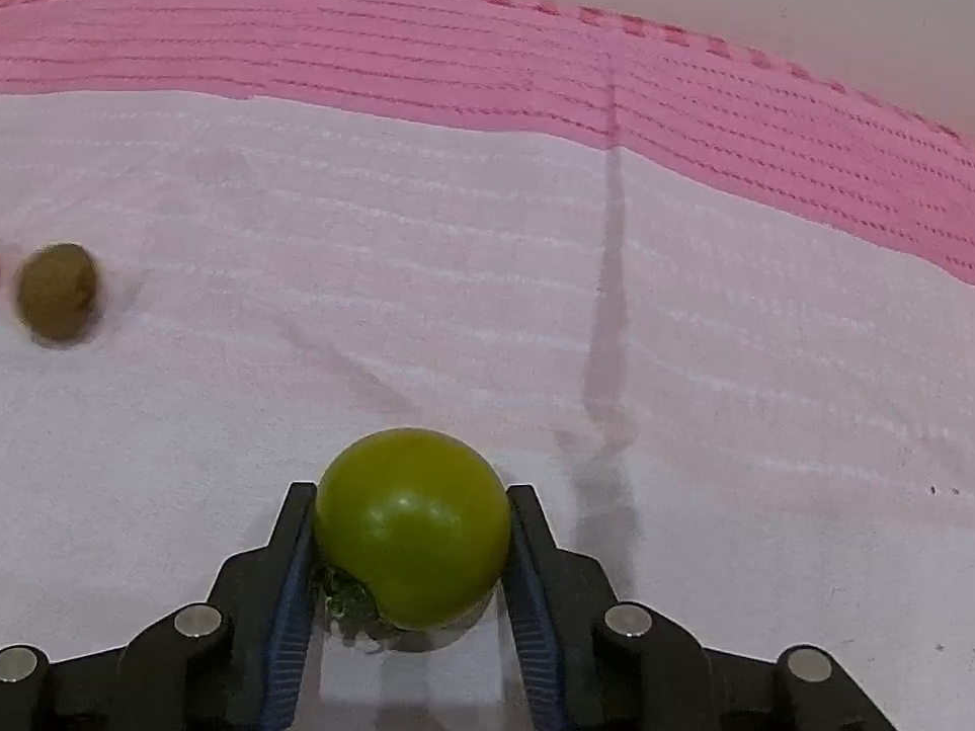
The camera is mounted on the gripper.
Give me the depth of the round brownish-green kiwi-like fruit at x=57, y=287. Report lengths in centimetres. Format: JSON
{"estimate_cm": 14.5}
Give your best guess for how wide the green tomato is. Report lengths in centimetres. Format: JSON
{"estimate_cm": 3.4}
Farther one, the pink-and-white cloth or the green tomato? Format: JSON
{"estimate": "pink-and-white cloth"}
